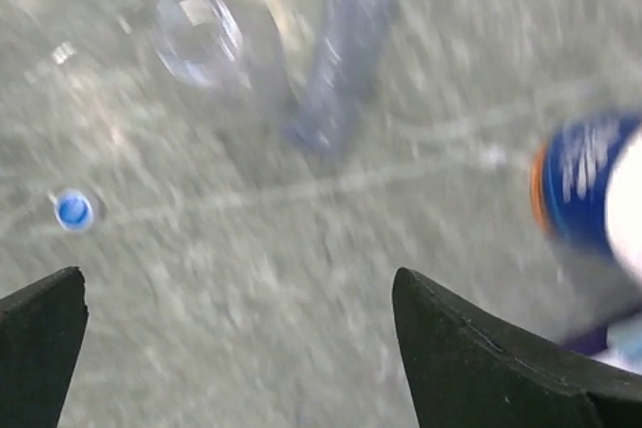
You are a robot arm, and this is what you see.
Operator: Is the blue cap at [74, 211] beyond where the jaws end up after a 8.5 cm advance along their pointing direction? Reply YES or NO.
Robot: YES
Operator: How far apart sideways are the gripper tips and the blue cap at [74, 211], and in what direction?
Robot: 13.8 cm to the left, approximately.
